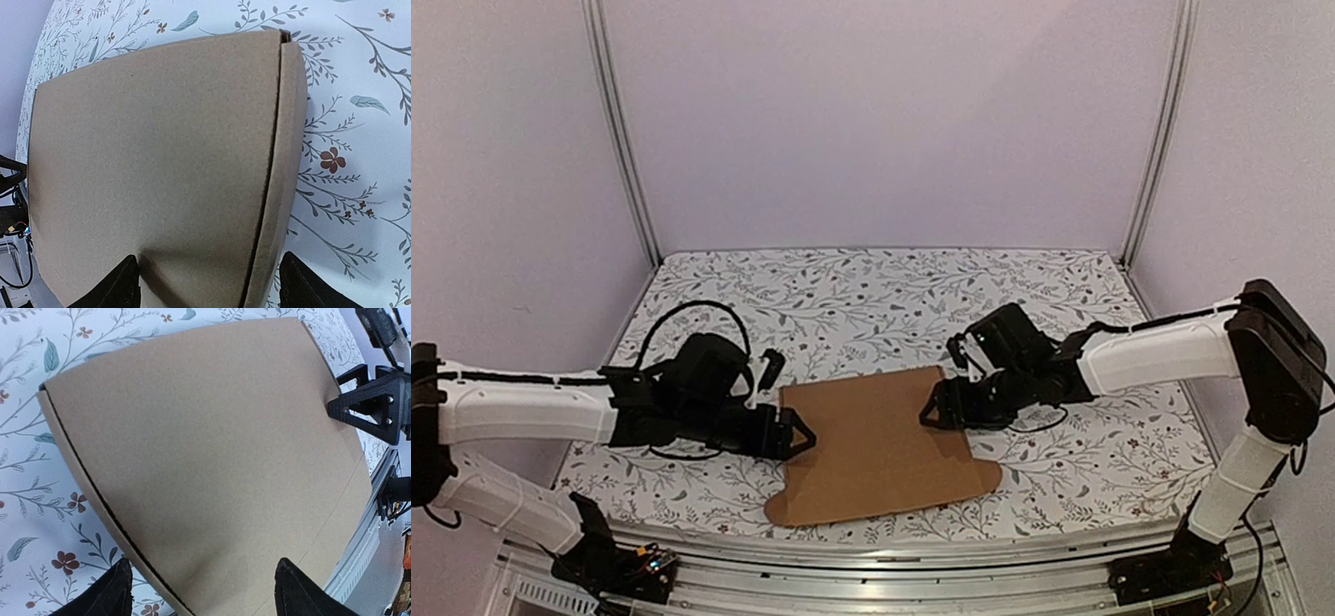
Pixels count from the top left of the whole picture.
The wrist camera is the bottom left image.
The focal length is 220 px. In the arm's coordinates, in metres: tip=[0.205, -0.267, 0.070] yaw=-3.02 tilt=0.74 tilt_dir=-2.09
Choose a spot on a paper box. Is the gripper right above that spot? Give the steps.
Paper box: pixel (205, 449)
Where the gripper would land: (191, 563)
Error right in the image ≈ 0.008 m
Error up in the image ≈ 0.060 m
Image right, in the arm's axes = (cos(yaw), sin(yaw)) = (cos(-3.02), sin(-3.02)) = (-0.993, -0.121)
Image up, in the arm's axes = (-sin(yaw), cos(yaw)) = (0.121, -0.993)
Move = error right · image right + error up · image up = 0.008 · (-0.993, -0.121) + 0.060 · (0.121, -0.993) = (-0.001, -0.061) m
New position = tip + move = (0.205, -0.267) + (-0.001, -0.061) = (0.204, -0.328) m
Length of the move = √((-0.001)² + (-0.061)²) = 0.061 m
Lined up (within 0.02 m)? 0.061 ≥ 0.02, so no
